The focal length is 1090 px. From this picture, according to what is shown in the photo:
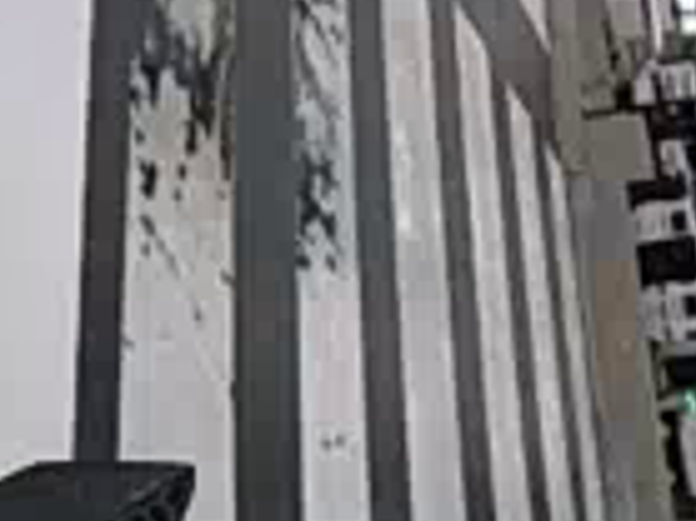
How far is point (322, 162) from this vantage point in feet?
9.864

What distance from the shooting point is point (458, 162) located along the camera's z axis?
427.0cm

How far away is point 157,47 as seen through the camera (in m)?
2.279

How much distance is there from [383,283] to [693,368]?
500.5 cm

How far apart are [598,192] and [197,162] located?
16.354 ft

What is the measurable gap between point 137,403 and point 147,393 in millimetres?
32

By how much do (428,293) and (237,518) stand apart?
1471 mm

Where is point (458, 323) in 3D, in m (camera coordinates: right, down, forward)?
(0.404, 0.223, 3.949)

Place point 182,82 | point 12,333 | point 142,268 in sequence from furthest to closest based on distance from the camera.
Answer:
1. point 182,82
2. point 142,268
3. point 12,333

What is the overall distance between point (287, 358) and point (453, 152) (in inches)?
70.54

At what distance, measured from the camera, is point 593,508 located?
5.736 m

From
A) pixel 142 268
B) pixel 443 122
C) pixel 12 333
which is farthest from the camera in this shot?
pixel 443 122

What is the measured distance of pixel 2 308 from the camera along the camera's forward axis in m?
0.527

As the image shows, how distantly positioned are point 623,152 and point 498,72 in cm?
217.4

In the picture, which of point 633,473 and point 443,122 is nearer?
point 443,122

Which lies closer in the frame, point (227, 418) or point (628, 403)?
point (227, 418)

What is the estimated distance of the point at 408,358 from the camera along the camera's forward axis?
3.408m

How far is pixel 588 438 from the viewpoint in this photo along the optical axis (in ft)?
19.421

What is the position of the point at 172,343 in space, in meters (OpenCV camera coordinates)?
(-0.313, 0.149, 2.198)

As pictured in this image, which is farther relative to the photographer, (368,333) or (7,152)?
(368,333)

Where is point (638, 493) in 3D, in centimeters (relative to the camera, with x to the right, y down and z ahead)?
(177.8, 143.5, 662.6)

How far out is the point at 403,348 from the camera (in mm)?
3386

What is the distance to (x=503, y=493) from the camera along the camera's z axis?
13.736ft
